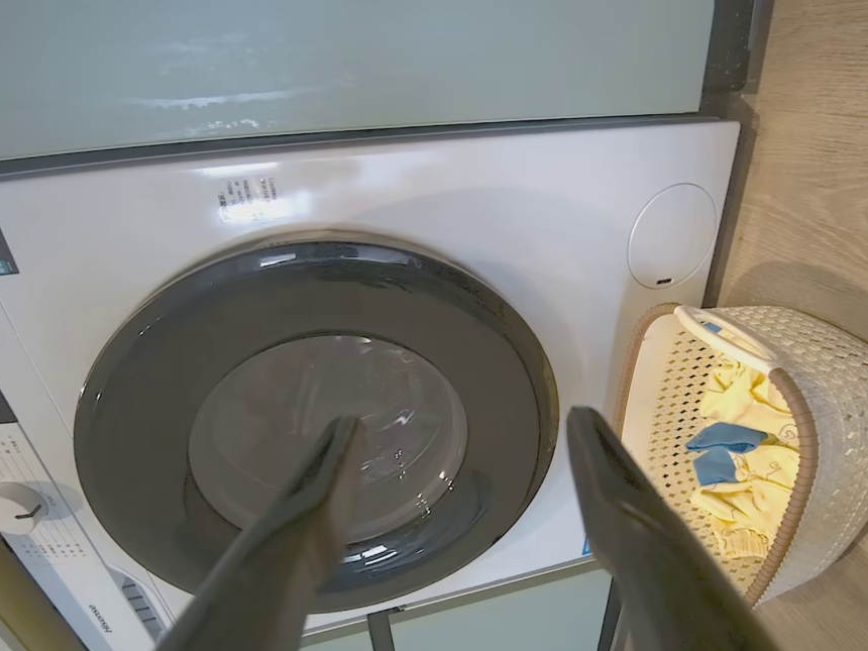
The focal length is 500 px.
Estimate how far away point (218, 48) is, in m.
0.355
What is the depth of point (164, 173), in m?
0.383
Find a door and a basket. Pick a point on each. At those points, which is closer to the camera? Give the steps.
Door: pixel (308, 414), depth: about 53.1 cm
Basket: pixel (842, 423), depth: about 36.0 cm
Compare the depths: 36.0 < 53.1
Closer: basket
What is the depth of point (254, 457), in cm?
54.1
